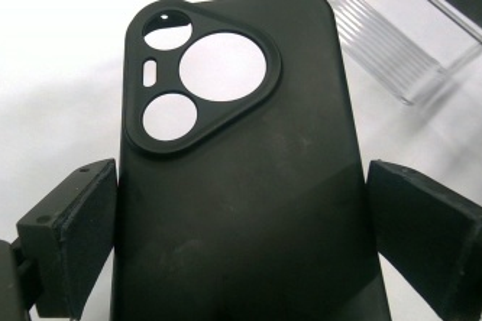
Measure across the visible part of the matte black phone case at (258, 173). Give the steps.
Physical size ≈ 6.8 cm
Opposite edges: (120, 173), (362, 173)
Apparent size = 362 − 120 = 242 px
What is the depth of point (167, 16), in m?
0.10
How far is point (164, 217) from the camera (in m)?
0.08
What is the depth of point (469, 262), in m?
0.06
